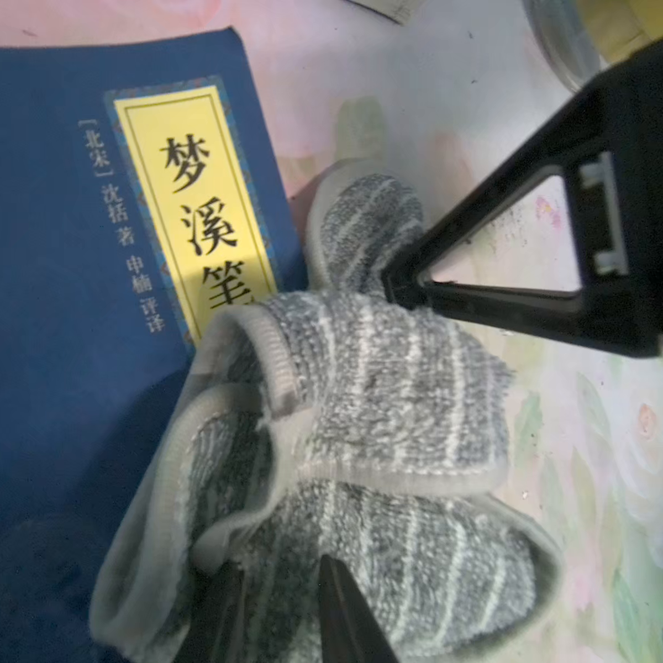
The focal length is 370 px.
Prompt: Looking at the gripper, is the book located at (23, 210) off to its left or its right?
Response: For the book located at (23, 210), it's left.

Prompt: Tell me the distance from the viewpoint to the book located at (23, 210). (Unit: cm)
Response: Somewhere near 9.3 cm.

